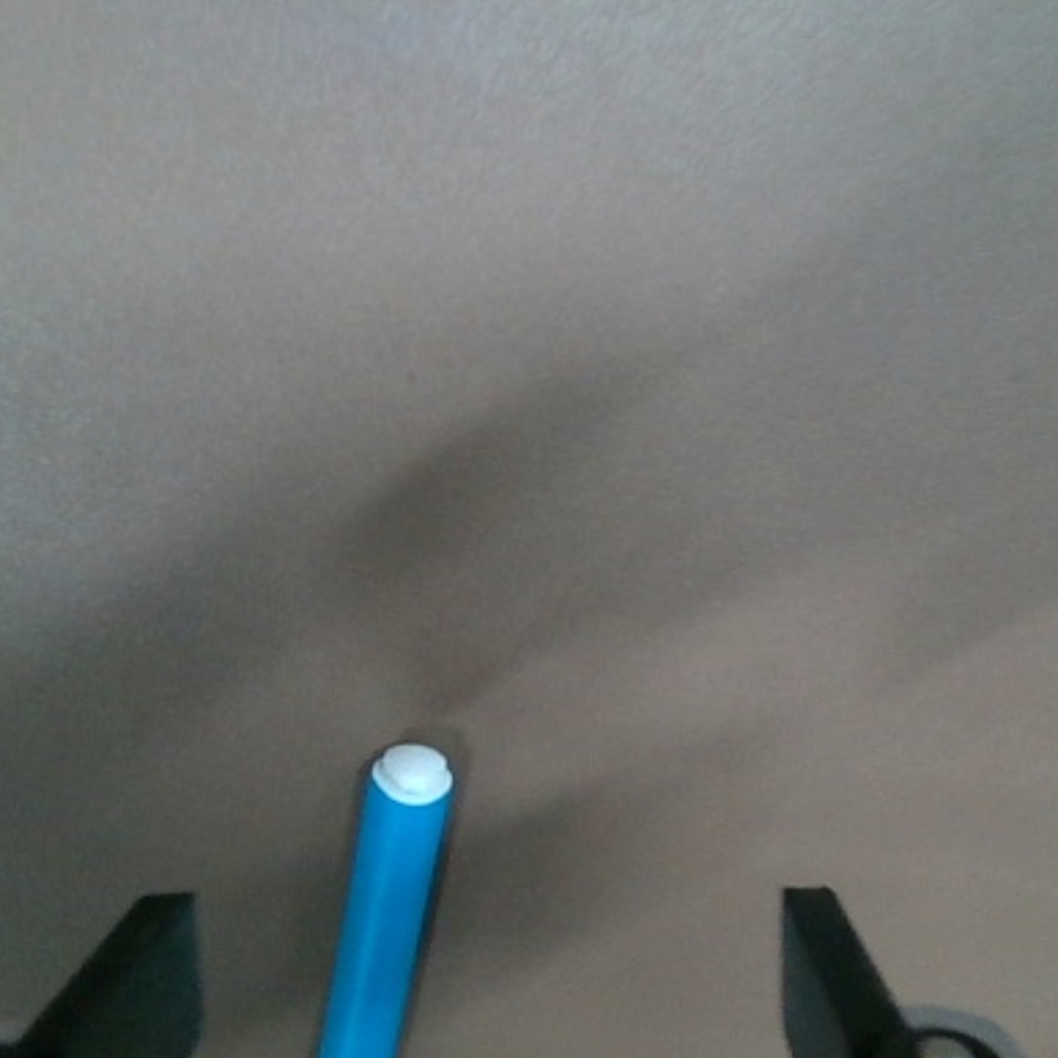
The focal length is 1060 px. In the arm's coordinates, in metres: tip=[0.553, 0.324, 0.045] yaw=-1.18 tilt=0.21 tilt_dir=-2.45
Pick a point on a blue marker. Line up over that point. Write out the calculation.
Blue marker: pixel (409, 785)
Going straight down, the gripper lands at: (486, 755)
Offset right in the picture ≈ -0.015 m
Offset up in the picture ≈ 0.000 m
Picture right, in the arm's axes = (cos(yaw), sin(yaw)) = (cos(-1.18), sin(-1.18)) = (0.381, -0.925)
Picture up, in the arm's axes = (-sin(yaw), cos(yaw)) = (0.925, 0.381)
Move = offset right * picture right + offset up * picture up = -0.015 * (0.381, -0.925) + 0.000 * (0.925, 0.381) = (-0.006, 0.014) m
Goal = tip + move = (0.553, 0.324) + (-0.006, 0.014) = (0.547, 0.338) m
Length of the move = sqrt((-0.006)^2 + 0.014^2) = 0.015 m
Lined up to begin with (within 0.02 m)? 0.015 < 0.02, so yes
